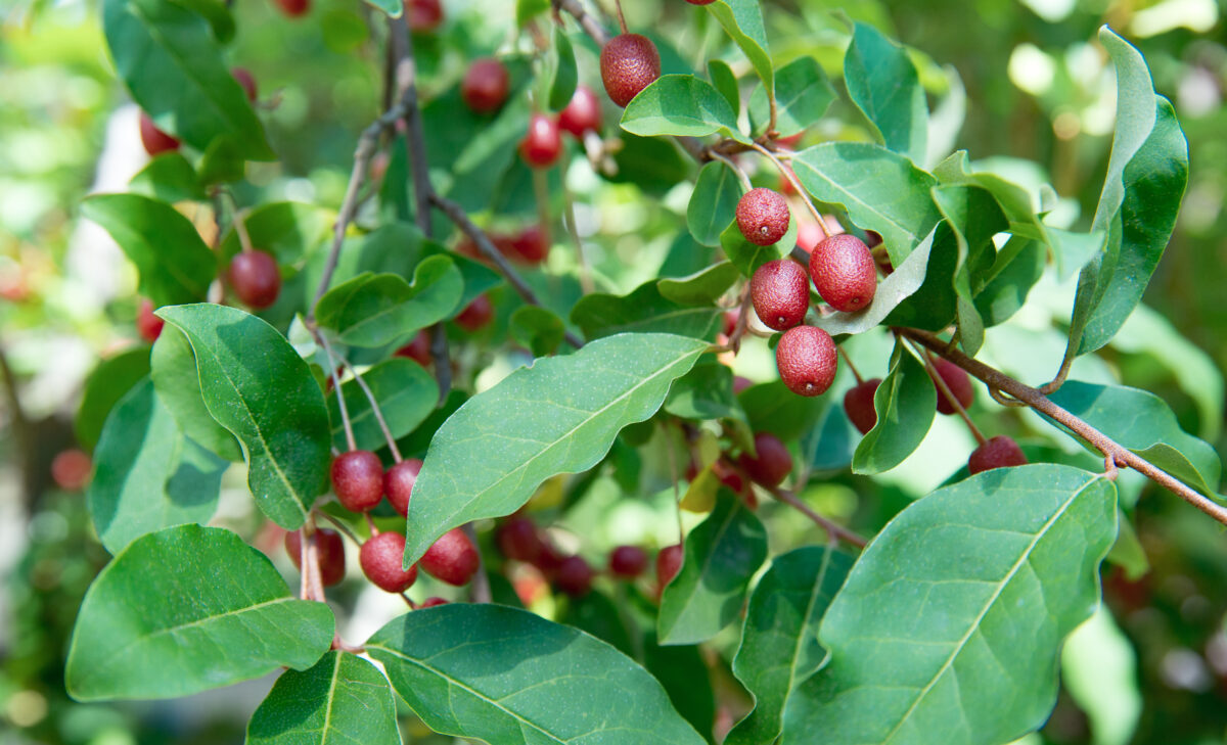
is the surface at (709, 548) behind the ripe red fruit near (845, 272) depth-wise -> Yes.
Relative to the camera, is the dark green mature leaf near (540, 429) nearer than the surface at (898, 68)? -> Yes.
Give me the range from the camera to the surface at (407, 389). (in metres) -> 0.25 m.
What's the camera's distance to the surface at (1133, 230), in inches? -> 9 in.
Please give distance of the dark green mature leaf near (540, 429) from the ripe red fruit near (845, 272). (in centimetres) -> 6 cm.
